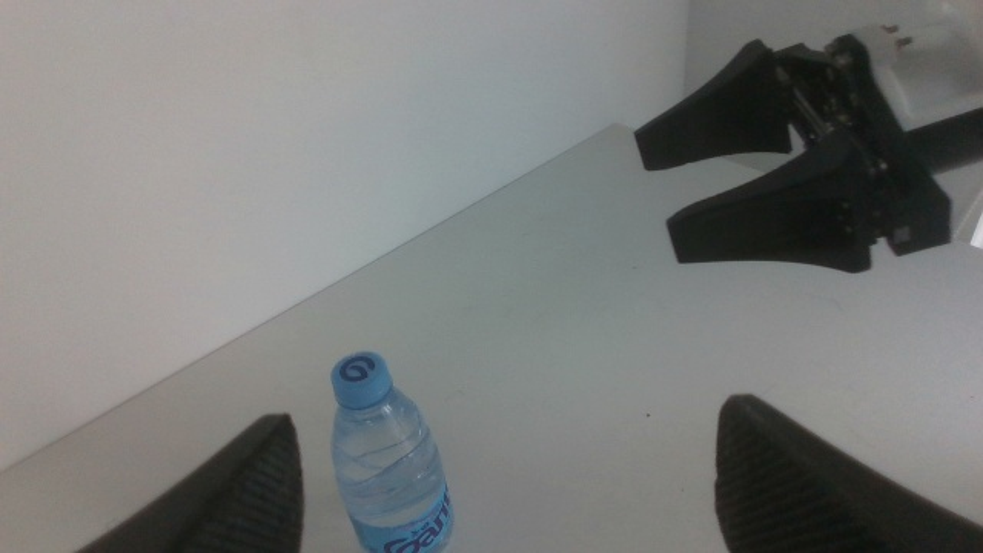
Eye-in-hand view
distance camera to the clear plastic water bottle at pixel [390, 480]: 39.2 cm
